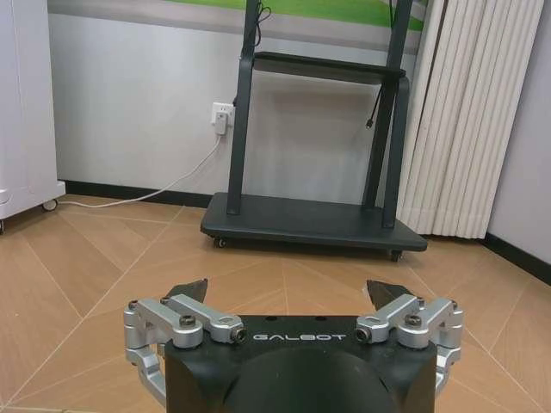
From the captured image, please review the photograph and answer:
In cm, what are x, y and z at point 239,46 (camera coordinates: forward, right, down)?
(127.8, -11.9, -61.6)

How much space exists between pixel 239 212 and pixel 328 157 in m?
0.485

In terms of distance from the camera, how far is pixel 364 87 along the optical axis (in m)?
1.321

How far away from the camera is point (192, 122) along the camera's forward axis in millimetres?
1350

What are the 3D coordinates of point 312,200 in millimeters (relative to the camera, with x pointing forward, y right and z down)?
(1438, 174, -36)

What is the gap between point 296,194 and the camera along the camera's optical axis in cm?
142.8

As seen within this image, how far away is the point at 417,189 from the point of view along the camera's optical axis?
1268mm

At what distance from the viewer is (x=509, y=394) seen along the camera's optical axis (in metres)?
0.566

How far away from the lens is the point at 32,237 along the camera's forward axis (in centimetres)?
96.7

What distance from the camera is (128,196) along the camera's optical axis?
1.418 metres

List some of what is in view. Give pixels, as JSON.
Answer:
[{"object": "white cable", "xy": [158, 192]}]

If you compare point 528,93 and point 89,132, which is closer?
point 528,93

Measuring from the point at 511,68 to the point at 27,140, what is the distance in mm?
1592

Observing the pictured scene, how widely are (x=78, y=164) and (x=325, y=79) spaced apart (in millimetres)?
1061

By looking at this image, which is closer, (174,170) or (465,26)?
(465,26)

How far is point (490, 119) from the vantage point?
120.8 centimetres

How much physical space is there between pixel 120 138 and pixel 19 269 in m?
0.722
